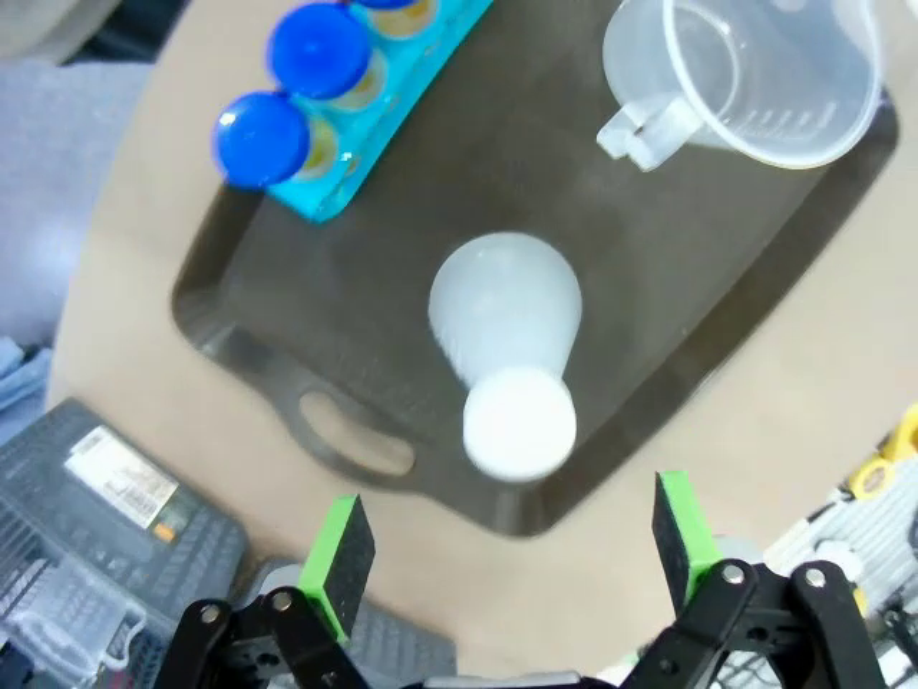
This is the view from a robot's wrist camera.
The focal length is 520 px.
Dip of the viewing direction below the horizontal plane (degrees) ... 66 degrees
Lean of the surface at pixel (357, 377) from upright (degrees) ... 89 degrees
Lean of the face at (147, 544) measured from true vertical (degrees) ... 4 degrees
